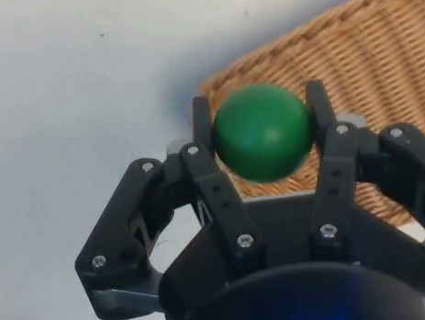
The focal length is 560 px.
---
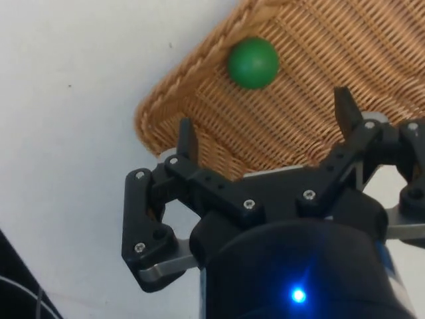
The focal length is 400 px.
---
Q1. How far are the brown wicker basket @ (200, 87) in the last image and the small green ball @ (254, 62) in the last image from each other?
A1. 3.0 inches

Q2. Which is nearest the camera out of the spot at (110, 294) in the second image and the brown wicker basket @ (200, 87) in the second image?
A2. the brown wicker basket @ (200, 87) in the second image

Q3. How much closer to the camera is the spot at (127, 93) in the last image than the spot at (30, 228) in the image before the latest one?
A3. 5.8 inches

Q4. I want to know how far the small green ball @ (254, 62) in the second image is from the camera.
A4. 13.0 inches

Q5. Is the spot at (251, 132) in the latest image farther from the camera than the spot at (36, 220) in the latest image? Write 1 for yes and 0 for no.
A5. 0

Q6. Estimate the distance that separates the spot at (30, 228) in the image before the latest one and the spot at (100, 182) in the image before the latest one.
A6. 3.9 inches

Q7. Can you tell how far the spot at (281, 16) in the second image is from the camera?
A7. 13.7 inches

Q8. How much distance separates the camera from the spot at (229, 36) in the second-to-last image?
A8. 17.4 inches

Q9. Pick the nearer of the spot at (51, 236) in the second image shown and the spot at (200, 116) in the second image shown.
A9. the spot at (200, 116) in the second image shown

